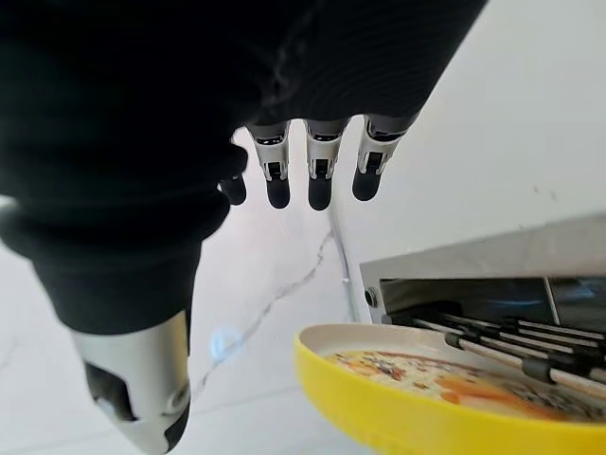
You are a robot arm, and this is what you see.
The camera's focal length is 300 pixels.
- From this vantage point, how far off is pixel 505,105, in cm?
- 20.1 cm
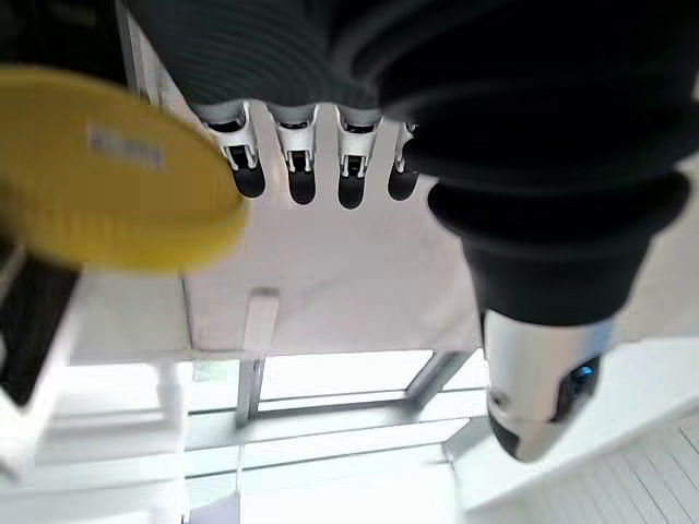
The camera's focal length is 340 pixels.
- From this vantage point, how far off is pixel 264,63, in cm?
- 5.7 cm
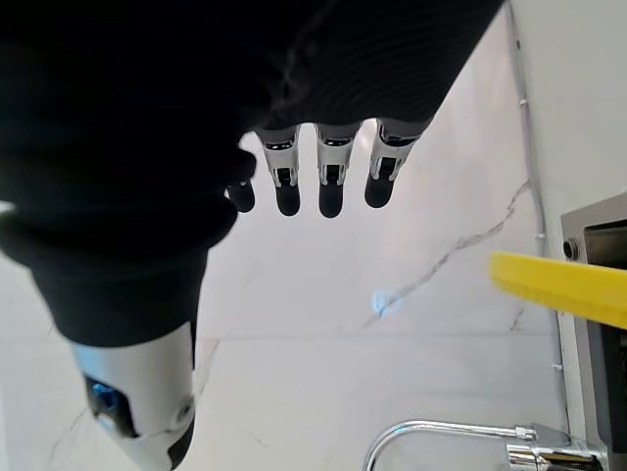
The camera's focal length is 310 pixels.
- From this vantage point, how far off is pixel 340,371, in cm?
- 58.0 cm
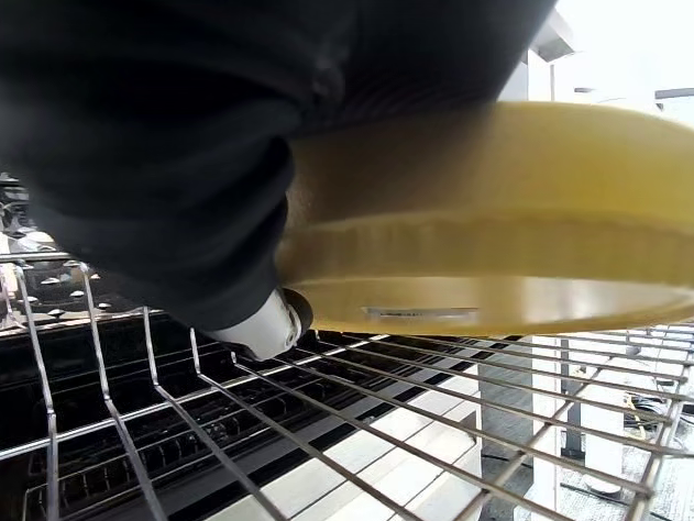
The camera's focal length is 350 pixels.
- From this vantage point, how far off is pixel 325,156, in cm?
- 8.4 cm
